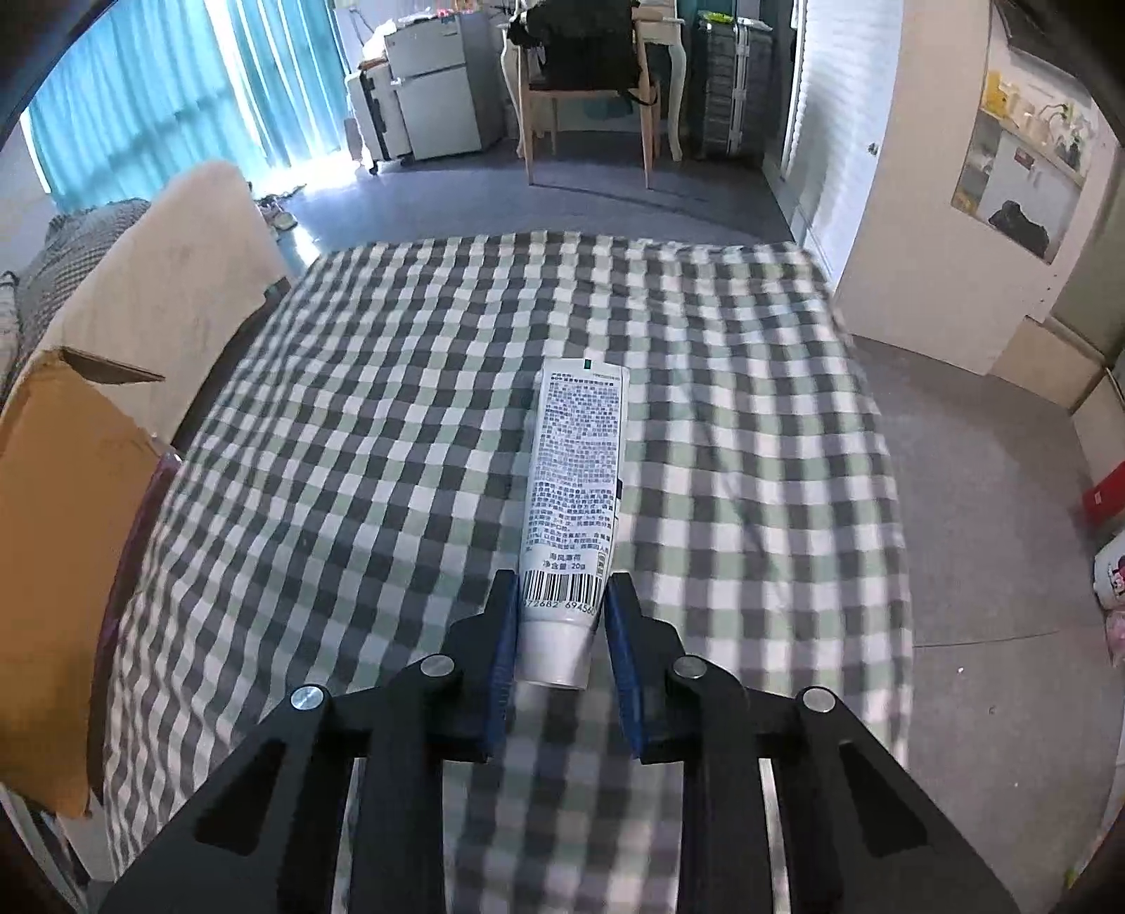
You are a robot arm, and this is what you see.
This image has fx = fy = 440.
The estimated distance from the white tube seen at (575, 484) to the checked tablecloth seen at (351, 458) is 0.107 meters.
The scene depth at the white tube is 0.129 meters.
The camera sees the checked tablecloth at a depth of 0.175 meters.
The white tube has a width of 0.027 meters.
